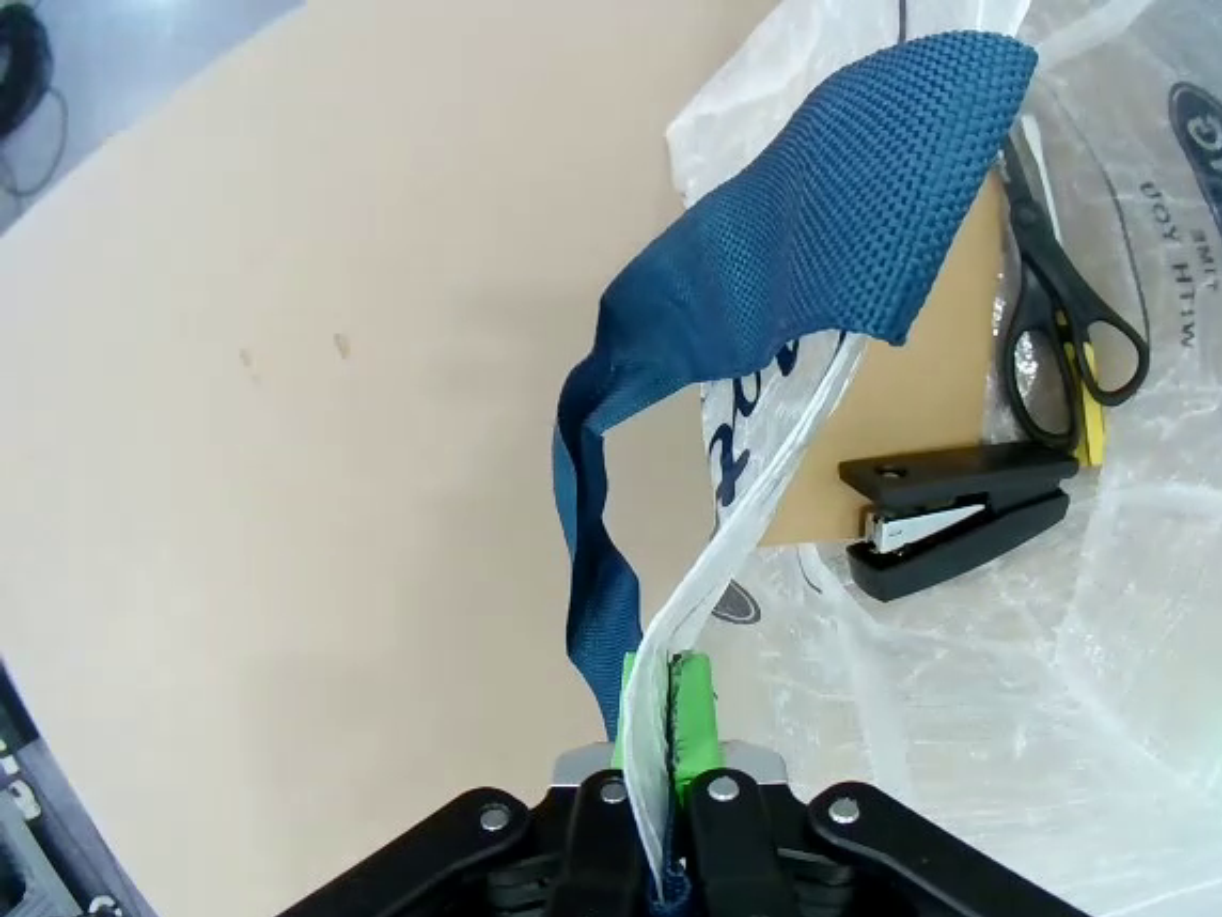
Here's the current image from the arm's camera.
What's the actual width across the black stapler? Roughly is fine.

It measures about 2 inches.

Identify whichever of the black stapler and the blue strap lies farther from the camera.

Farther: the black stapler

